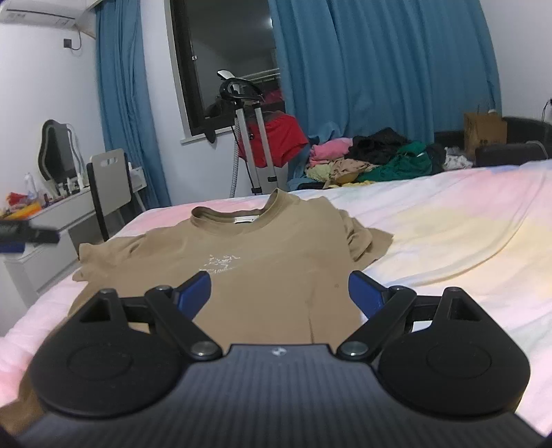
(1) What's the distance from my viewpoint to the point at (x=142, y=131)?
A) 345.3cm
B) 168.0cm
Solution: B
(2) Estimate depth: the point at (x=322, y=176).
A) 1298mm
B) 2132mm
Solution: A
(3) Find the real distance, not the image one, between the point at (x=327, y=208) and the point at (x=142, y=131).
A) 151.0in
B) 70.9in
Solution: B
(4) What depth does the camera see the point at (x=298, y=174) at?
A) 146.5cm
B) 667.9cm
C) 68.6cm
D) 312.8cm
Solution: A
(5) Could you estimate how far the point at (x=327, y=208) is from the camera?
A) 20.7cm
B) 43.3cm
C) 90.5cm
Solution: B
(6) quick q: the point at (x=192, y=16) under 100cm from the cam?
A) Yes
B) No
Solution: B
